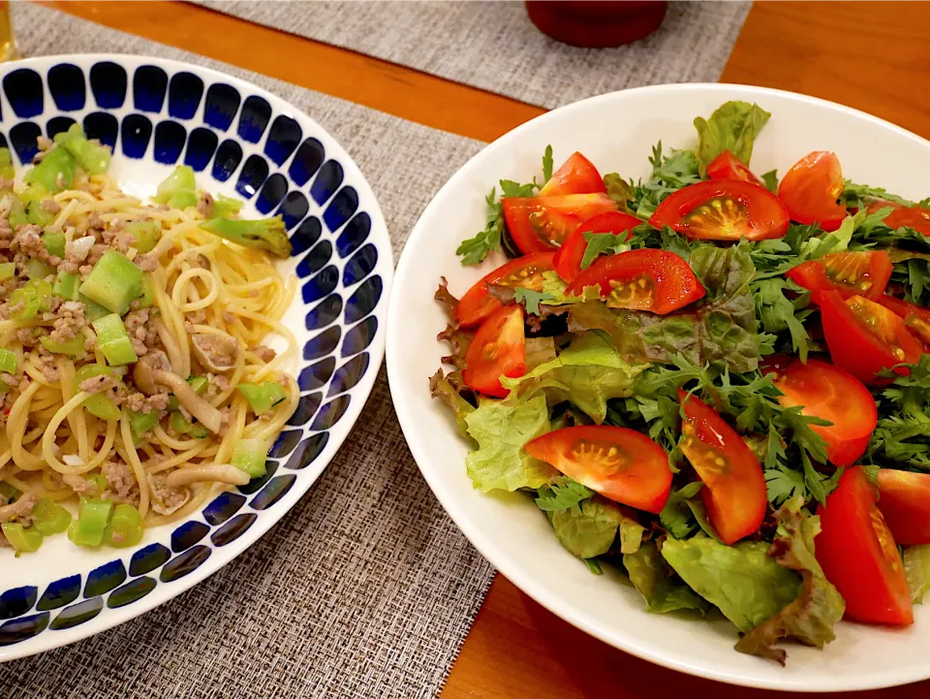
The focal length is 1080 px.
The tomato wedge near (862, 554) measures 2.7 centimetres across.
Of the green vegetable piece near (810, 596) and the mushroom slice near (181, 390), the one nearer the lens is the green vegetable piece.
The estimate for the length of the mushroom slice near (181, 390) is 4.8 centimetres.
